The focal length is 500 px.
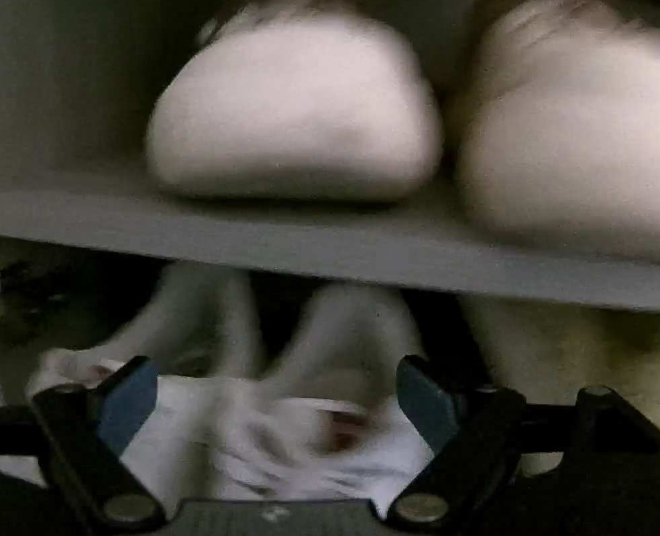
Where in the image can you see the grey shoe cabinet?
(337, 239)

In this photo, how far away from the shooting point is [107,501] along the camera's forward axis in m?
0.057

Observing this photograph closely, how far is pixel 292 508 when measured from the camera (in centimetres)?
5.9

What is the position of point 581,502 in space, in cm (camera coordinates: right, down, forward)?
(3.5, 3.2, 5.7)

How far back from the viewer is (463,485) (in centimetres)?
6.6

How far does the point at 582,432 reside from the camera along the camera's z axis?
0.255ft

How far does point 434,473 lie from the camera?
6.8 centimetres

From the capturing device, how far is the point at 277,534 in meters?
0.054

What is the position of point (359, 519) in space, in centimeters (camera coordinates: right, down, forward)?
(0.4, 3.2, 5.8)

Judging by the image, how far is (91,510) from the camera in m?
0.055

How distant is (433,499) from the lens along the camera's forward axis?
0.062 metres
